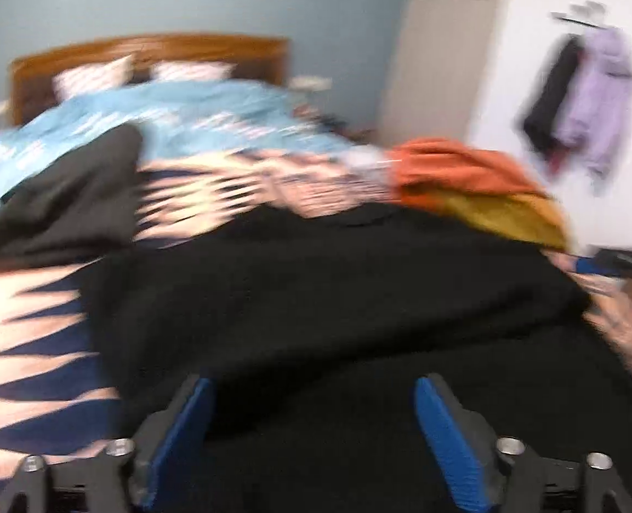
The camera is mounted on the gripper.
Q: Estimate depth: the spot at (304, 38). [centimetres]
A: ~188.0cm
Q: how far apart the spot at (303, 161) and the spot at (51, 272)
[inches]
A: ~16.5in
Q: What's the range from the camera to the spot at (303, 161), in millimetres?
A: ~552mm
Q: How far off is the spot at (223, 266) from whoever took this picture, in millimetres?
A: ~223mm
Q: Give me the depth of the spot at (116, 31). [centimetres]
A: ~138.7cm
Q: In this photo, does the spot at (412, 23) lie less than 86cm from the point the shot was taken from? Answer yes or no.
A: no
